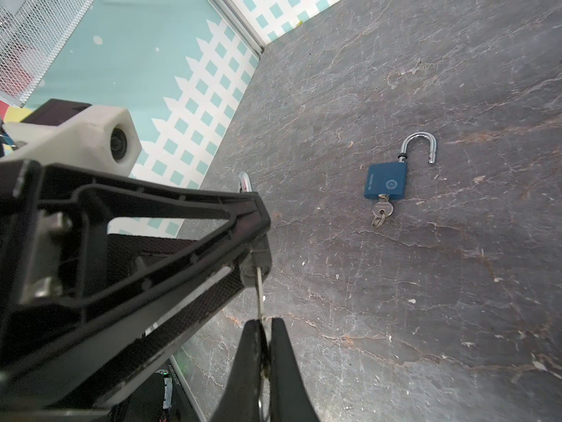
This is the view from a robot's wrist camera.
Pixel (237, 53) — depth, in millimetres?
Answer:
686 millimetres from the camera.
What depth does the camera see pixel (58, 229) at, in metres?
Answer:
About 0.068 metres.
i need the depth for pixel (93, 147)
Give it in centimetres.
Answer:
Roughly 12.0 centimetres from the viewpoint.
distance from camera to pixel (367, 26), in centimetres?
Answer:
Estimated at 38.9 centimetres.
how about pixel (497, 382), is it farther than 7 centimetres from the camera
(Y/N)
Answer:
Y
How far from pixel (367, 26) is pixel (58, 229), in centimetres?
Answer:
It comes to 48.2 centimetres.
